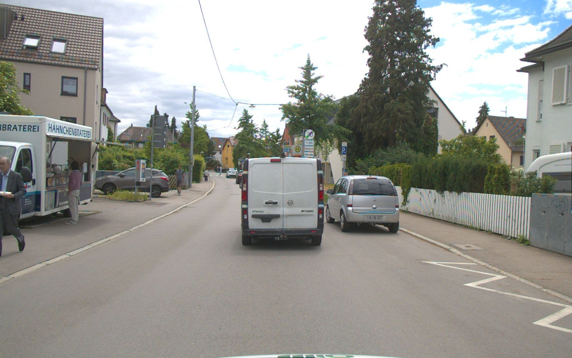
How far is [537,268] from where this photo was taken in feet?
28.5

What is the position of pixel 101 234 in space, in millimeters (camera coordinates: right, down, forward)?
(-4820, 1419, 12260)

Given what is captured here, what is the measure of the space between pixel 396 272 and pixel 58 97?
3291cm

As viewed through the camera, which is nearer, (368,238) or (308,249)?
(308,249)

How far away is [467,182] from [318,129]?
14563mm

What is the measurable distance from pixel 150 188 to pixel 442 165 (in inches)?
722

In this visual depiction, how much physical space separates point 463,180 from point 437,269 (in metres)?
8.07

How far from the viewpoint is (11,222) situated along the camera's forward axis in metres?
8.75

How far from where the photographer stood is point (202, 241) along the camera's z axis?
11561 millimetres

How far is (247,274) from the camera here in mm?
7778

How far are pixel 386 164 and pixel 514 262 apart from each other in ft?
63.4

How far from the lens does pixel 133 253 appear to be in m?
9.89

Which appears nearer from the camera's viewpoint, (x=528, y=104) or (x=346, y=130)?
(x=528, y=104)

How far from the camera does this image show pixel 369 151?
34.1m

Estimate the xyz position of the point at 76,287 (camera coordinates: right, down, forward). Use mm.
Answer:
(-2998, 1483, 6732)

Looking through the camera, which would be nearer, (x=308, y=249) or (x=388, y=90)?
(x=308, y=249)

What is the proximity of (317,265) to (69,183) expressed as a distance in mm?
9171

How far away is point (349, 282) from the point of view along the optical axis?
23.7 feet

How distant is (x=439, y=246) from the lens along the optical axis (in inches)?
448

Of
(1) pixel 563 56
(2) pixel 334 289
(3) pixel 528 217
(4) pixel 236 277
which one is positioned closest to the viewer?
(2) pixel 334 289

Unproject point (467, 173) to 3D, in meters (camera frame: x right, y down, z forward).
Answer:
(5.68, -0.08, 15.48)

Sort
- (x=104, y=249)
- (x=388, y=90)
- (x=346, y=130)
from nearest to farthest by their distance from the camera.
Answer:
(x=104, y=249), (x=346, y=130), (x=388, y=90)

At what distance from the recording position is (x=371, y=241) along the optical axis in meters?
12.0
